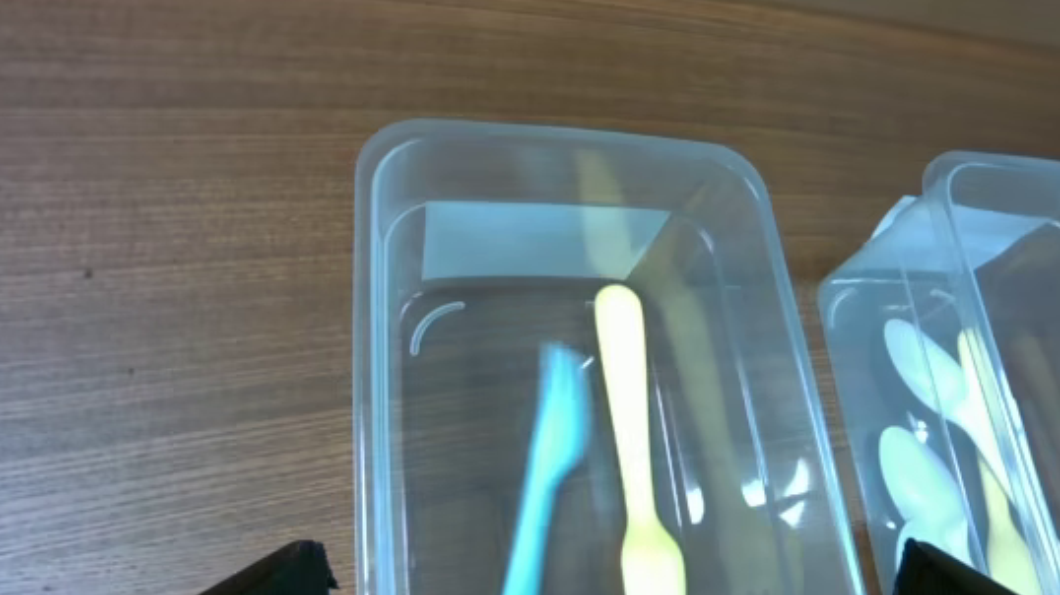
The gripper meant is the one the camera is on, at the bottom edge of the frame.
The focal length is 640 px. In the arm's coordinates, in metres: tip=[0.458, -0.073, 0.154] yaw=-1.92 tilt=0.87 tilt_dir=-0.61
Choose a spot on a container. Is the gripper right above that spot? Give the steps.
Container: pixel (1019, 264)
Spot straight below the gripper: (488, 585)
Offset right in the image ≈ 0.264 m
Offset up in the image ≈ 0.162 m
Image right, in the arm's axes = (cos(yaw), sin(yaw)) = (cos(-1.92), sin(-1.92)) = (-0.342, -0.940)
Image up, in the arm's axes = (-sin(yaw), cos(yaw)) = (0.940, -0.342)
Move = offset right * image right + offset up * image up = 0.264 * (-0.342, -0.940) + 0.162 * (0.940, -0.342) = (0.062, -0.304) m
New position = tip + move = (0.458, -0.073) + (0.062, -0.304) = (0.520, -0.377) m
Distance to move = sqrt(0.062^2 + (-0.304)^2) = 0.310 m
Lined up (within 0.02 m)? 0.310 >= 0.02, so no
